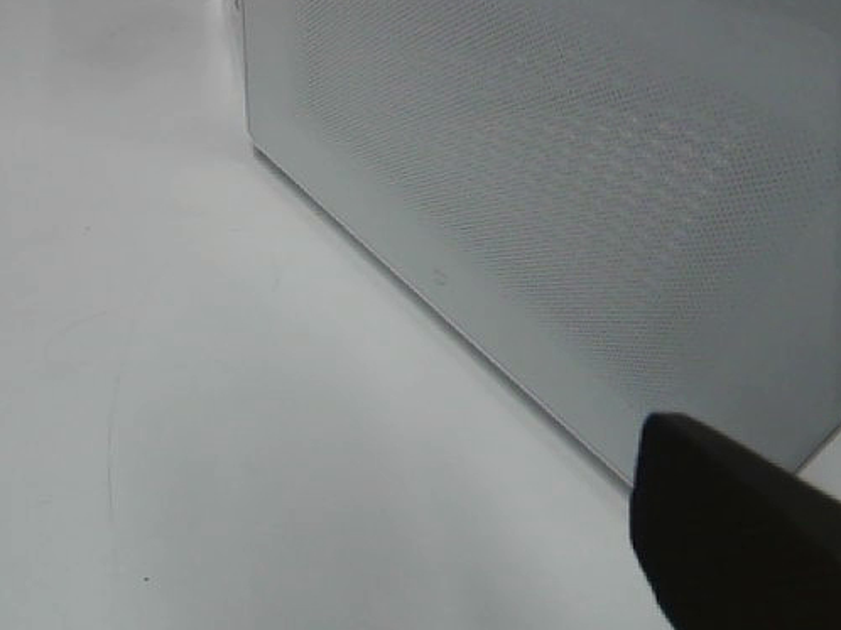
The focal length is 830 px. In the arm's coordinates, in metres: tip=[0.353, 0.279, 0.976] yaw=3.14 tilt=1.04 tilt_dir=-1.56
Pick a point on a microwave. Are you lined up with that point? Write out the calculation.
Microwave: at (581, 129)
Spot straight below the gripper: below the picture
Error right in the picture ~ 0.101 m
Error up in the picture ~ 0.188 m
Picture right, in the arm's axes = (cos(yaw), sin(yaw)) = (cos(3.14), sin(3.14)) = (-1.000, 0.002)
Picture up, in the arm's axes = (-sin(yaw), cos(yaw)) = (-0.002, -1.000)
Move = error right * picture right + error up * picture up = 0.101 * (-1.000, 0.002) + 0.188 * (-0.002, -1.000) = (-0.101, -0.188) m
Target = tip + move = (0.353, 0.279) + (-0.101, -0.188) = (0.252, 0.091) m
Length of the move = sqrt((-0.101)**2 + (-0.188)**2) = 0.213 m
Lined up (within 0.02 m)? 0.213 >= 0.02, so no
